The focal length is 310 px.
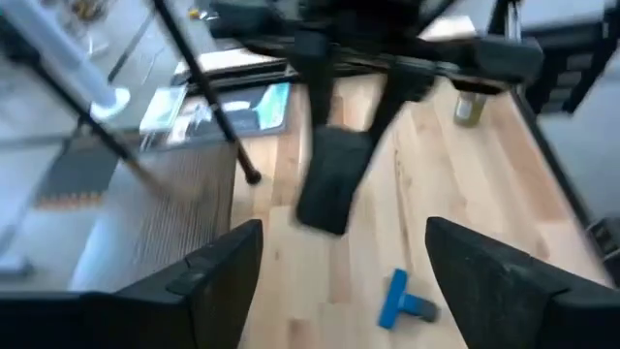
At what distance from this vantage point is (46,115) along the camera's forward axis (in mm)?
2304

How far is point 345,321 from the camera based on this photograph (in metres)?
0.413

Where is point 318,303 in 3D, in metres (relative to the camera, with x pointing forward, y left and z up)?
(0.433, -0.009, -0.175)

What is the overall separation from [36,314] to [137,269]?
404 millimetres

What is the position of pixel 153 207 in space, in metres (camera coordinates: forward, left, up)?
(0.436, 0.221, -0.043)

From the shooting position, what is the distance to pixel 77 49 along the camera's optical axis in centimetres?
191.4

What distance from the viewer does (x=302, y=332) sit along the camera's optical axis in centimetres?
41.5

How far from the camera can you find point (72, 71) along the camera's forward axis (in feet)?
6.305

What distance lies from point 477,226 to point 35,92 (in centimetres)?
335.2

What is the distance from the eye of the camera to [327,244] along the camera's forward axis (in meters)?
0.482

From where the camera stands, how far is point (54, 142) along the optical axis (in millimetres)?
2078

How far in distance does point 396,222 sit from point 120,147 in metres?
0.450

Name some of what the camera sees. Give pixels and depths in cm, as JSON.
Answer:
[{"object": "table", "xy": [372, 233], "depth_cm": 48.1}]

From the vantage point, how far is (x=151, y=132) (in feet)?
2.021

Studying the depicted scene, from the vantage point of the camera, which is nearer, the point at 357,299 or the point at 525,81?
the point at 525,81

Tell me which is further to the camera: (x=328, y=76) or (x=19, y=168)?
(x=19, y=168)

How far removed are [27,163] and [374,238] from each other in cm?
246.9

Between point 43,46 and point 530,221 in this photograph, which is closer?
point 530,221
